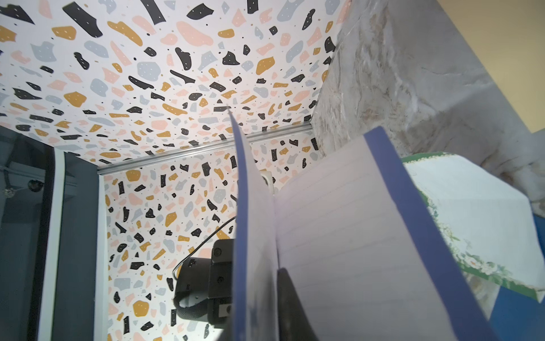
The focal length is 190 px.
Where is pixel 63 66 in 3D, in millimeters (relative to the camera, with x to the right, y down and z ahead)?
(-441, -206, 410)

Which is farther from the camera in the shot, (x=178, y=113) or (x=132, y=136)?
(x=132, y=136)

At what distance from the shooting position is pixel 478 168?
0.18 meters

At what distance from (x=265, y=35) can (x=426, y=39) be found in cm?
31.3

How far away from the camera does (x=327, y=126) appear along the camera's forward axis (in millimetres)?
627

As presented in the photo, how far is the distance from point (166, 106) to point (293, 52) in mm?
403

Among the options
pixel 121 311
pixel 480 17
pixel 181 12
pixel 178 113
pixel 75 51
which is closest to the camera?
pixel 480 17

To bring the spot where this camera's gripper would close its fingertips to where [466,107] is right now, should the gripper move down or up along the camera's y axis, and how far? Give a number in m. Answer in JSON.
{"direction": "up", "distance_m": 0.115}

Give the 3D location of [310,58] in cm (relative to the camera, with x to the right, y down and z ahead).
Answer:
(11.8, -28.7, 53.2)

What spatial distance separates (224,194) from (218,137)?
9.15 inches

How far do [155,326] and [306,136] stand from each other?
937 mm

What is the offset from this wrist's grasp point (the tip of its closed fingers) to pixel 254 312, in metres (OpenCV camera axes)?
(-0.006, -0.004, -0.028)

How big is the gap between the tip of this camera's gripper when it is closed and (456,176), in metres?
0.25

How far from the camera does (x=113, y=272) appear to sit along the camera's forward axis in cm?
78.3

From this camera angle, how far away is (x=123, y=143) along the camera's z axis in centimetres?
71.6

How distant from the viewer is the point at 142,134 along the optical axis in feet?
2.25

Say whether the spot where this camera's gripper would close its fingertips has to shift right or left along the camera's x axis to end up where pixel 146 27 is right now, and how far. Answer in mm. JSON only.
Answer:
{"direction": "left", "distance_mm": 239}

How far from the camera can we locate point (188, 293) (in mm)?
232

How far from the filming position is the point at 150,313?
0.74 m

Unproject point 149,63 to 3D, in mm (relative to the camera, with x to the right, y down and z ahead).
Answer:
(-276, -229, 443)

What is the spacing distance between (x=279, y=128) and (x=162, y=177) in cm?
55.7

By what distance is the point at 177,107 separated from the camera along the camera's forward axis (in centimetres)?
59.9

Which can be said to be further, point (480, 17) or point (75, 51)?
point (75, 51)

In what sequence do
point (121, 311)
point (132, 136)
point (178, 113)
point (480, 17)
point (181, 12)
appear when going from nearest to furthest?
point (480, 17) < point (181, 12) < point (178, 113) < point (132, 136) < point (121, 311)

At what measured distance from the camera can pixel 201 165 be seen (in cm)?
85.6

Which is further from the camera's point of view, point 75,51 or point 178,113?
point 178,113

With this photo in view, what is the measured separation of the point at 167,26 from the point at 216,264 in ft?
1.40
